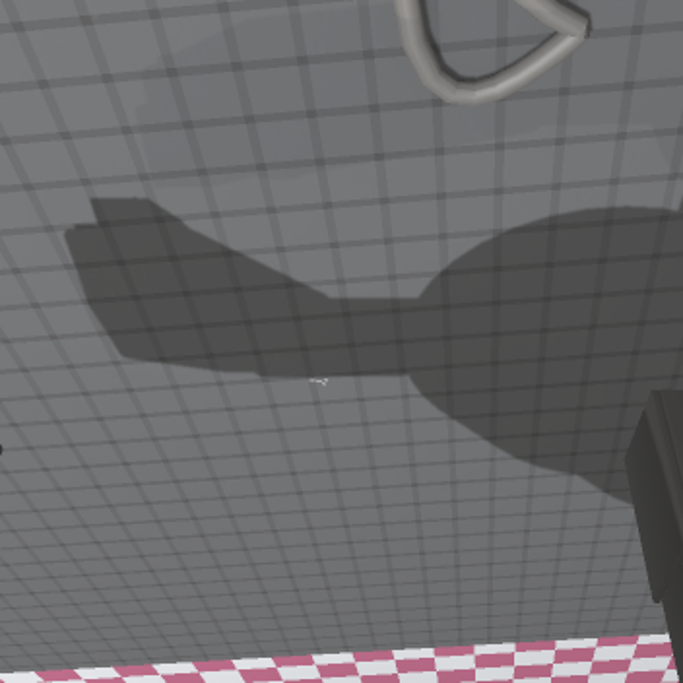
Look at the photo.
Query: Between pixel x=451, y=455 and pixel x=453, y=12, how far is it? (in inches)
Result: 5.4 in
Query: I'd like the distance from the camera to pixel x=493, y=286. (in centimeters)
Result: 19.1 cm
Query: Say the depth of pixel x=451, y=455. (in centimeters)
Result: 24.6 cm
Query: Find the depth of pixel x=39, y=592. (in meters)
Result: 0.314 m
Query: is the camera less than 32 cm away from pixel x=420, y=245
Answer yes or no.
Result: yes
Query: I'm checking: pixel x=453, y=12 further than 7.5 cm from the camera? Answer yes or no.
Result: yes
